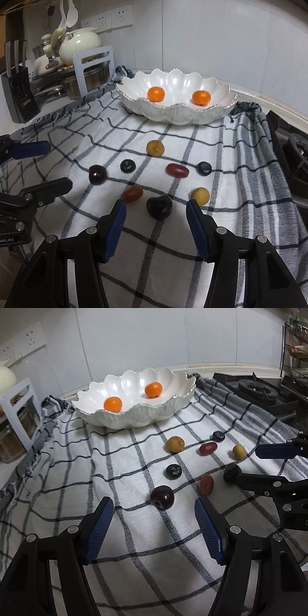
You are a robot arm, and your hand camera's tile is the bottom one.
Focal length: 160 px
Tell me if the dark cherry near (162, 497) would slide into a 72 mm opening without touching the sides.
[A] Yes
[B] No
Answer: A
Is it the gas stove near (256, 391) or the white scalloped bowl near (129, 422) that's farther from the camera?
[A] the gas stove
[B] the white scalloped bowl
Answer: A
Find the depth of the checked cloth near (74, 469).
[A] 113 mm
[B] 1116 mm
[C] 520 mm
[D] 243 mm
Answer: D
